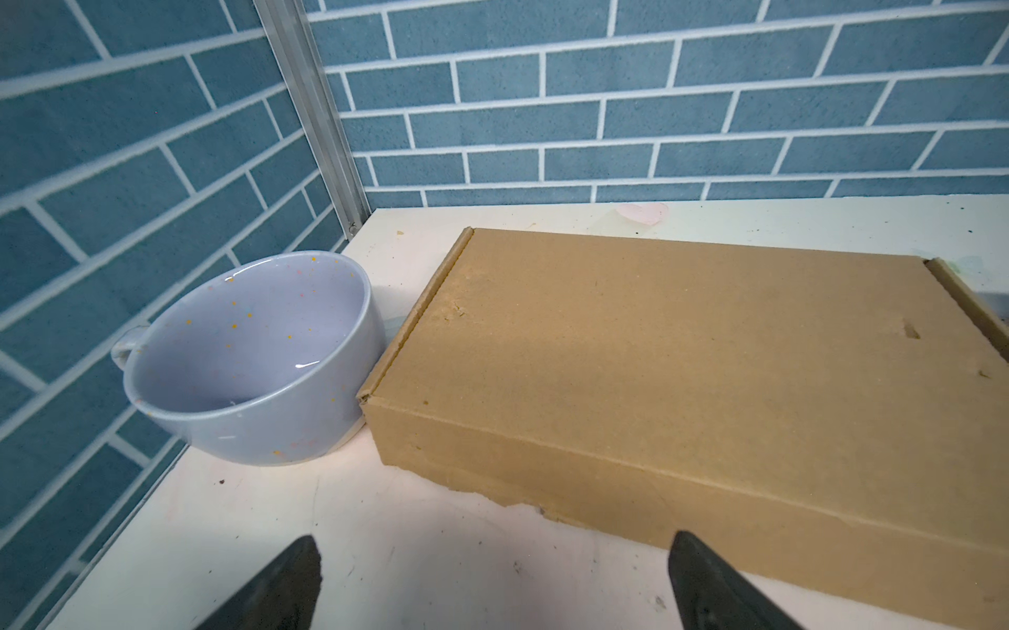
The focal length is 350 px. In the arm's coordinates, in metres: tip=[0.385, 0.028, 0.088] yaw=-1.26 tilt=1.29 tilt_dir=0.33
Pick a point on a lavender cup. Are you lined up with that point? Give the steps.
Lavender cup: pixel (256, 360)
Going straight down, the gripper lands at: (502, 623)
Error right in the picture ≈ -0.154 m
Error up in the picture ≈ 0.129 m
Picture right, in the arm's axes = (cos(yaw), sin(yaw)) = (cos(-1.26), sin(-1.26)) = (0.306, -0.952)
Picture up, in the arm's axes = (-sin(yaw), cos(yaw)) = (0.952, 0.306)
Move = error right · picture right + error up · picture up = -0.154 · (0.306, -0.952) + 0.129 · (0.952, 0.306) = (0.076, 0.186) m
Target = tip + move = (0.385, 0.028) + (0.076, 0.186) = (0.461, 0.214) m
Length of the move = √(0.076² + 0.186²) = 0.201 m
Lined up (within 0.02 m)? 0.201 ≥ 0.02, so no
